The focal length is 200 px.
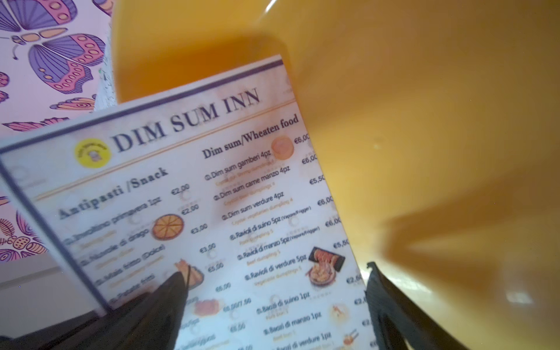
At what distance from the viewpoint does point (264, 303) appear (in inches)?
4.45

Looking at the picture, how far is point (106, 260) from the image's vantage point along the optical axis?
10.0 centimetres

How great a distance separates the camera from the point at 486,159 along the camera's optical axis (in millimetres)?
69

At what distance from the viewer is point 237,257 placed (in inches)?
4.41

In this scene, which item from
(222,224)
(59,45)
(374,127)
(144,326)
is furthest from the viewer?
(59,45)

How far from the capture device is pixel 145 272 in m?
0.105

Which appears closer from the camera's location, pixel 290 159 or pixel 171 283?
pixel 171 283

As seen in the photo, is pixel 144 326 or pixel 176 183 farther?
pixel 176 183

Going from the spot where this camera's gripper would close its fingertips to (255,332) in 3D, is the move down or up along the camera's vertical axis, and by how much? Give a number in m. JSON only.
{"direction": "down", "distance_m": 0.035}

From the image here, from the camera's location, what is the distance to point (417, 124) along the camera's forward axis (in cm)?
7.9

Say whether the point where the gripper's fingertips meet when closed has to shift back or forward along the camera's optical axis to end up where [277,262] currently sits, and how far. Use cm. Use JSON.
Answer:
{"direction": "forward", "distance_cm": 1.8}

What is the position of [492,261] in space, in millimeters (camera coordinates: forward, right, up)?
(74, 82, -31)

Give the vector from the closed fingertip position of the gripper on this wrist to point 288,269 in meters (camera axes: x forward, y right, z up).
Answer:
(0.018, 0.007, -0.002)

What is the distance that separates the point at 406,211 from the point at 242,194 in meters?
0.081

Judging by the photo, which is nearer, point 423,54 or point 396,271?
point 423,54

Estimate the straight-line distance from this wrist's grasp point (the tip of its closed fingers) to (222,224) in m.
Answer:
0.041

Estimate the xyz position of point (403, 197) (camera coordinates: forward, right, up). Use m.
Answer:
(0.088, 0.058, -0.011)

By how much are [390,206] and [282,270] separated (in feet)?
0.218

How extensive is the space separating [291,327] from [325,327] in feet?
0.064

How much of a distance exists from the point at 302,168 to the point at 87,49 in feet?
1.639

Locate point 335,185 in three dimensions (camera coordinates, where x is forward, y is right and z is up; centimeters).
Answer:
(10.7, 3.3, -0.7)

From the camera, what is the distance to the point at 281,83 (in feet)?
0.360

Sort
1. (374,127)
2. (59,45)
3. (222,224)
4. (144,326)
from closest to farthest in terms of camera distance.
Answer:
(144,326), (374,127), (222,224), (59,45)

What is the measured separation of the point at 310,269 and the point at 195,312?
0.224ft

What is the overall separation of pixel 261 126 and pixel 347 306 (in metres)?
0.107

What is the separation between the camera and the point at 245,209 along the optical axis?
11.2 centimetres

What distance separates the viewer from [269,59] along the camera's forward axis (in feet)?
0.358
